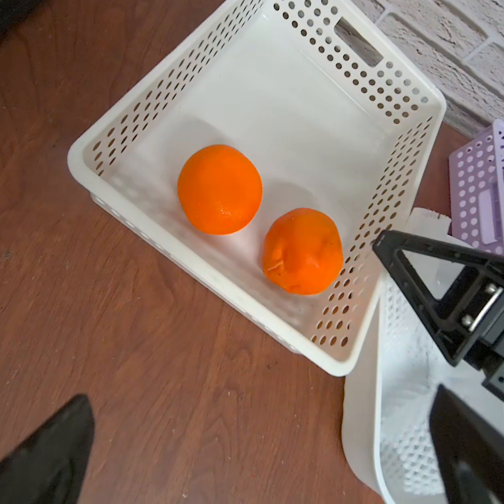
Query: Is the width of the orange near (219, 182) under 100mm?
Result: Yes.
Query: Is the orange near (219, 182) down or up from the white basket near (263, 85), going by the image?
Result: Down.
